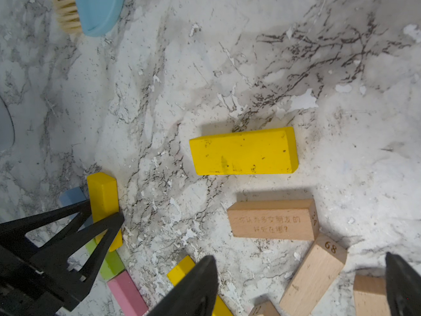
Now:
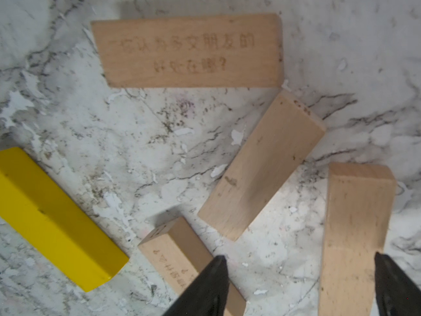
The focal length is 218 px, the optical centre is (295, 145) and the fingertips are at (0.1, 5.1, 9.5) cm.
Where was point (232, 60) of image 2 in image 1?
[290, 227]
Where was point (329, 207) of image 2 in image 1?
[356, 309]
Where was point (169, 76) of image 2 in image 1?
[261, 233]
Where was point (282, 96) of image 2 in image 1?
[317, 245]
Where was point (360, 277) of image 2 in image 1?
out of view
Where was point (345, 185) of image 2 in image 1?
[363, 296]
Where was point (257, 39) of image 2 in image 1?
[301, 219]
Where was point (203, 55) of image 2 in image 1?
[276, 225]
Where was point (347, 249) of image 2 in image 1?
out of view
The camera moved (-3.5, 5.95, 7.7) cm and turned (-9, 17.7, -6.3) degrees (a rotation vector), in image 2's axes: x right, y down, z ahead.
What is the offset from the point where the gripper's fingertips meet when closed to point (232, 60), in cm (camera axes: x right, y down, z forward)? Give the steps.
Same point in image 1: (290, 227)
Lens distortion: small, but non-square pixels can throw off triangulation
Depth ~ 8.5 cm
Right of the camera ~ -2.4 cm
Down from the camera ~ -3.1 cm
Offset = (right, down, depth) - fingertips = (-2.4, -3.1, 8.5) - (0.1, 5.1, 9.5) = (-2.5, -8.2, -1.0) cm
Between the fingers? no
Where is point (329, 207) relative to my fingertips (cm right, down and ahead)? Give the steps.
Same point in image 1: (356, 309)
Lens distortion: small
Corrected for the turn = (356, 309) rotated by (9, -17.7, 6.3) degrees = (270, 259)
Disparity in x = 270 - 329 = -59 px
Pixels from centre = 270 - 295 = -25 px
Depth = (focal length * move right - pixels from centre * move ahead) / disparity = (218 * (-3.5) - (-25) * 7.7) / (-59) = (-763 - (-192.5)) / (-59) = -570.5 / (-59) = 9.7 cm
Right of the camera ~ 1.5 cm
Down from the camera ~ 2.6 cm
Offset = (right, down, depth) - fingertips = (1.5, 2.6, 9.7) - (0.1, 5.1, 9.5) = (1.4, -2.5, 0.2) cm
Between the fingers? no
